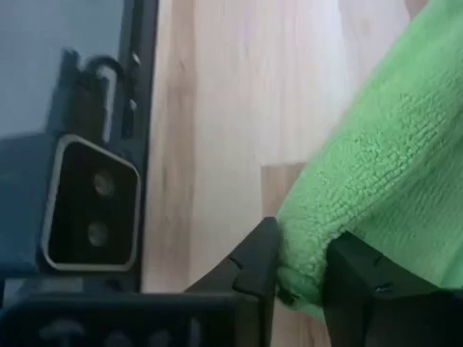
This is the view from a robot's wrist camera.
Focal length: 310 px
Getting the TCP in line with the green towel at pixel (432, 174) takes 54 mm to the right and 14 mm up.
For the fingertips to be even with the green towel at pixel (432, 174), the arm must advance 14 mm.
